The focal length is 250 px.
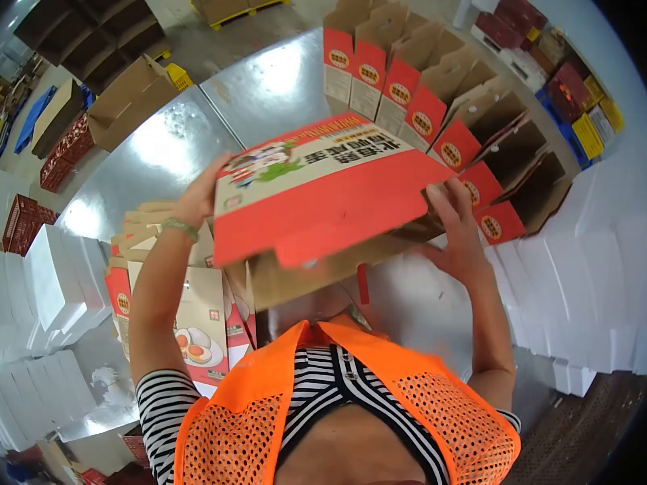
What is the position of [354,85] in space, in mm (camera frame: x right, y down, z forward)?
(97, -425, 575)

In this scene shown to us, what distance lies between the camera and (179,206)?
368 mm

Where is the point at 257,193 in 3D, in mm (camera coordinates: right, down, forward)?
(-81, -62, 298)

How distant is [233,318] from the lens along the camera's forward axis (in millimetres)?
488

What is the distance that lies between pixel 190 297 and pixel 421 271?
56.4cm

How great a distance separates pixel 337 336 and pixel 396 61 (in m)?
0.548

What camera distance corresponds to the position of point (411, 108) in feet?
1.587

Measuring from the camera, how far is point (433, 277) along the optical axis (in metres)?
0.609

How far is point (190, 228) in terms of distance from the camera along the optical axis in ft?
1.171

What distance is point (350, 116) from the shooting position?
0.433 metres

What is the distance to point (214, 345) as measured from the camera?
479 millimetres

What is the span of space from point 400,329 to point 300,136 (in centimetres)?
51.1

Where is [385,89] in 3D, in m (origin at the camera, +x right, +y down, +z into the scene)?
(0.166, -0.377, 0.519)

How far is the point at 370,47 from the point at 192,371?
871 millimetres

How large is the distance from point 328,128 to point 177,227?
30.9 centimetres

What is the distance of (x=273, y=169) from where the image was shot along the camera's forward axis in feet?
1.130

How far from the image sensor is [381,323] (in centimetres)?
60.0

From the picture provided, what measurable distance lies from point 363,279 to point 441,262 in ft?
0.990

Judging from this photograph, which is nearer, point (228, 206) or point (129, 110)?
point (228, 206)
